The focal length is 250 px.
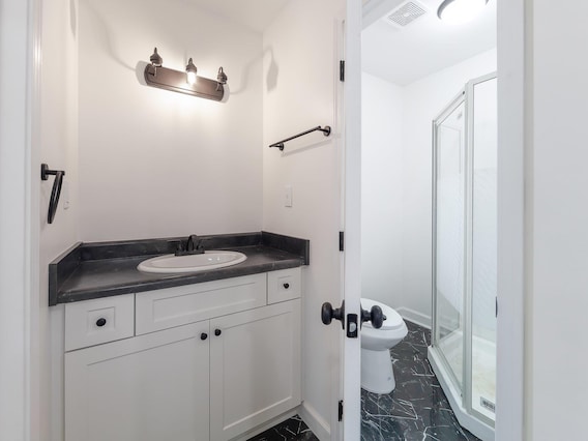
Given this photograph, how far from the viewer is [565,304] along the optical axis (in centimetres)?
44

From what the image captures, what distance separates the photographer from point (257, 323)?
4.29 ft

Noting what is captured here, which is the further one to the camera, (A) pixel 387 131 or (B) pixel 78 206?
(A) pixel 387 131

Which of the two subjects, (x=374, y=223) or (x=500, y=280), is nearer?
(x=500, y=280)

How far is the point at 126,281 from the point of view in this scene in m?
1.02

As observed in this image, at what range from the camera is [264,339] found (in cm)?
133

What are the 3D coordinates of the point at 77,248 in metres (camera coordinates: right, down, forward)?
(-1.05, 0.14, 1.23)

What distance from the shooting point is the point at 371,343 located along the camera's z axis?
1.57m

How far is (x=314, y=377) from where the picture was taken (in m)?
1.40

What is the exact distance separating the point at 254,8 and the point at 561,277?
2.08m

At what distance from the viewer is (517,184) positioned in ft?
1.76

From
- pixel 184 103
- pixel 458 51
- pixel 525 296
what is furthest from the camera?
pixel 458 51

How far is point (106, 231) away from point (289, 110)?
1.29 m

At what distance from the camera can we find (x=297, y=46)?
153 cm

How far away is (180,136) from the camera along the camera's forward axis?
1623mm

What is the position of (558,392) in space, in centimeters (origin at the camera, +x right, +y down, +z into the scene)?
(47, 31, 44)

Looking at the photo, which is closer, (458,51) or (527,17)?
(527,17)

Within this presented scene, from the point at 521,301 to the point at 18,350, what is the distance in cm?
123

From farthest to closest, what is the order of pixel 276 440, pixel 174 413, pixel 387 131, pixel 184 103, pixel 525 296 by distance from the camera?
pixel 387 131 > pixel 184 103 > pixel 276 440 > pixel 174 413 > pixel 525 296

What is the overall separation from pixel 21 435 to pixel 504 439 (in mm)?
1208

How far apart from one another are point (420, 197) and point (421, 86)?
3.61 ft

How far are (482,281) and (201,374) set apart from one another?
171cm

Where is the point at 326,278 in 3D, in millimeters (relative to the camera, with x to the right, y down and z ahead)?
(170, 305, 1315)
